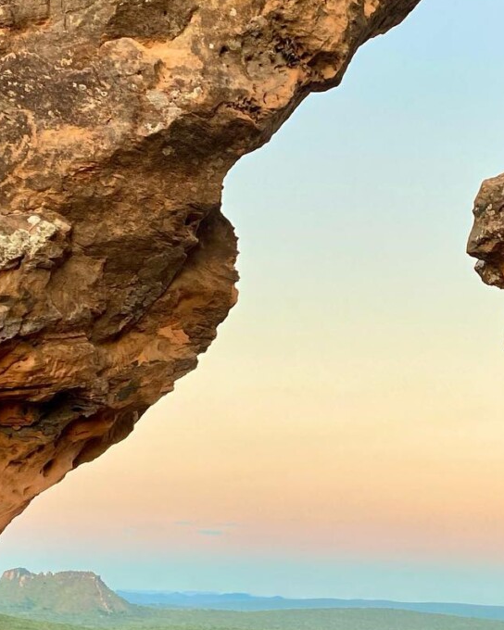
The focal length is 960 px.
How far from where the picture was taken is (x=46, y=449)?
1175cm

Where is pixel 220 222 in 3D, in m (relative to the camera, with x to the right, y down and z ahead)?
(-0.38, -1.14, 11.93)

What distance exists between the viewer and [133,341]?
11.4 meters

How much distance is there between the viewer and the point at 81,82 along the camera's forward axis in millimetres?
9579

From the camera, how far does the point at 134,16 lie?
9.61 metres

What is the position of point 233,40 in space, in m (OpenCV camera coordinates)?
(-0.18, -2.76, 9.68)

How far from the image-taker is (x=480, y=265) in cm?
955

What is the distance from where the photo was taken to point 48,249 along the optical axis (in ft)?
31.4

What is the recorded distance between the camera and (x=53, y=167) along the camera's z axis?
957 cm

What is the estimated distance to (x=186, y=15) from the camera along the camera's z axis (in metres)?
9.68

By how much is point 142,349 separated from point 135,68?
3.46 meters

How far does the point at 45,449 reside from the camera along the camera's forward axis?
1174 cm

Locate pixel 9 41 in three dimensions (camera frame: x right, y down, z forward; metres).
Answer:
(-2.39, -2.73, 9.84)
